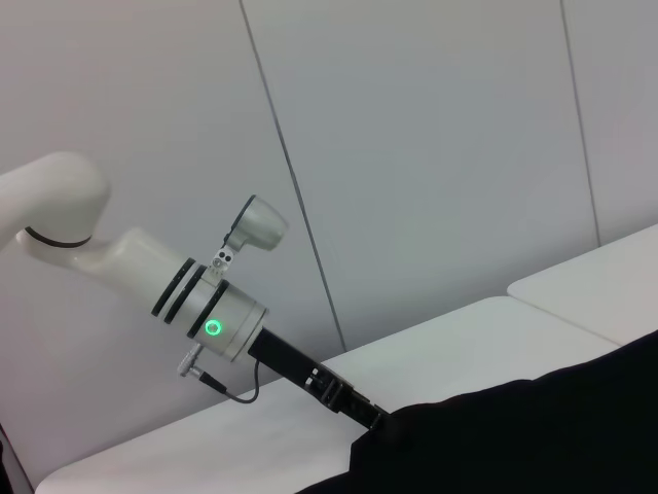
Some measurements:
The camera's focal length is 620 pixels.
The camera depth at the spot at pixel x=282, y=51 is 73 cm.
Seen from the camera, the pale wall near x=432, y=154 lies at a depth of 80 cm.
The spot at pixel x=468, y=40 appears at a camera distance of 77 cm.
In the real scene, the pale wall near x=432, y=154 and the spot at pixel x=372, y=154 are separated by 8 cm, point to point.
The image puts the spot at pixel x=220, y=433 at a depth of 67 cm.
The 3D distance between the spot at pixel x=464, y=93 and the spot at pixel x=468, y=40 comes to 6 cm.
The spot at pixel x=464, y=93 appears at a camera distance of 78 cm.
